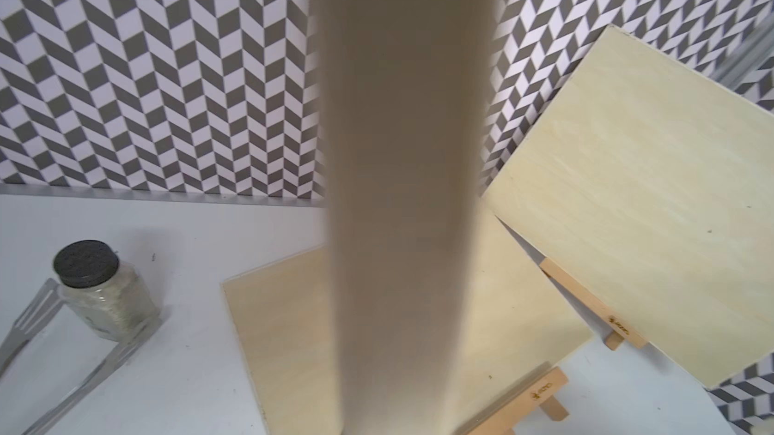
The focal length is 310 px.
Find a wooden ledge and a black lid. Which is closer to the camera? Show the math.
Wooden ledge: at (509, 407), depth ≈ 35.3 cm
Black lid: at (87, 262), depth ≈ 30.0 cm
Depths: 30.0 < 35.3
Closer to the camera: black lid
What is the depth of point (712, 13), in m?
0.495
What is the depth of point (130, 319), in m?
0.347
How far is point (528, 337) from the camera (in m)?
0.422
